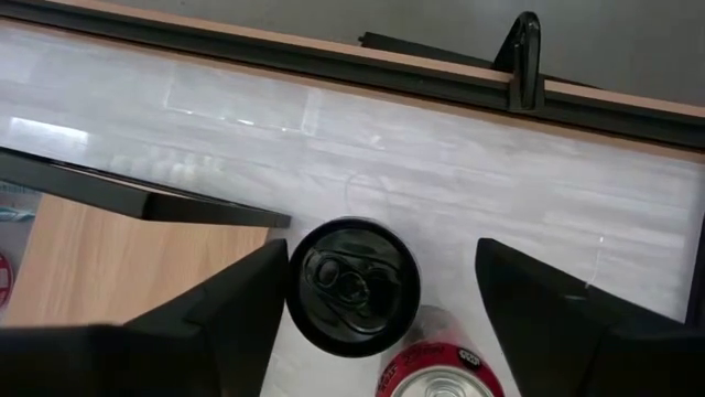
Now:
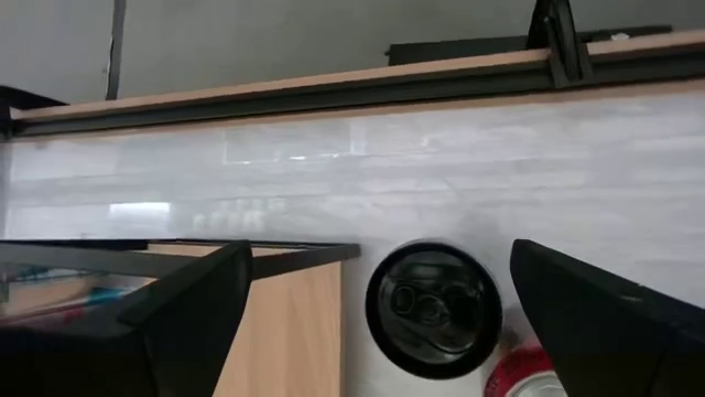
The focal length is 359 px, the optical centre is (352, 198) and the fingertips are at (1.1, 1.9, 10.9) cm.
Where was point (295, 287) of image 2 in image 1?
[215, 241]
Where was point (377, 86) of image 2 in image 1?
[349, 63]
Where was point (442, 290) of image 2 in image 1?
[367, 270]
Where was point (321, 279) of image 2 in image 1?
[244, 240]
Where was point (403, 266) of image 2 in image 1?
[334, 239]
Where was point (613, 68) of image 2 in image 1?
[560, 108]
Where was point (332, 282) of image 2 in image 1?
[254, 246]
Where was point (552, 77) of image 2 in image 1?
[508, 101]
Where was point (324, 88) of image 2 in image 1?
[295, 50]
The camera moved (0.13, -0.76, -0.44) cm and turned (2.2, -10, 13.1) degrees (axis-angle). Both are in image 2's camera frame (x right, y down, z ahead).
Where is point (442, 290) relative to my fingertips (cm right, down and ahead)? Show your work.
Same point in image 1: (367, 270)
Lens distortion: small
With the camera's turn undone = (367, 270) rotated by (-2.2, 10, -13.1) degrees = (449, 274)
Shift in y = 274 - 290 = -16 px
Pixels from centre = 274 - 198 = 76 px
Depth = (focal length · move down - pixels from centre · move ahead) / shift = (359 · (-0.76) - 76 · (-0.44)) / (-16) = (-272.84 - (-33.44)) / (-16) = -239.4 / (-16) = 15.0 cm
Right of the camera = (x - centre x) · depth / focal length = (442 - 352) · 15.0 / 359 = 3.8 cm
Down from the camera = (y - centre y) · depth / focal length = (290 - 198) · 15.0 / 359 = 3.8 cm
Offset = (right, down, depth) - fingertips = (3.8, 3.8, 15.0) - (1.1, 1.9, 10.9) = (2.7, 1.9, 4.1) cm
Would closing now pinch that exact spot? no
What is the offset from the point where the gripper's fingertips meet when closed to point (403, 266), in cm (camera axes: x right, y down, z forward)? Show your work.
Same point in image 1: (334, 239)
Lens distortion: small
With the camera's turn undone = (334, 239) rotated by (-2.2, 10, -13.1) degrees = (408, 249)
Shift in y = 249 - 266 = -17 px
Pixels from centre = 249 - 198 = 51 px
Depth = (focal length · move down - pixels from centre · move ahead) / shift = (359 · (-0.76) - 51 · (-0.44)) / (-17) = (-272.84 - (-22.44)) / (-17) = -250.4 / (-17) = 14.7 cm
Right of the camera = (x - centre x) · depth / focal length = (403 - 352) · 14.7 / 359 = 2.1 cm
Down from the camera = (y - centre y) · depth / focal length = (266 - 198) · 14.7 / 359 = 2.8 cm
Offset = (right, down, depth) - fingertips = (2.1, 2.8, 14.7) - (1.1, 1.9, 10.9) = (1.0, 0.9, 3.8) cm
Would closing now pinch that exact spot? no
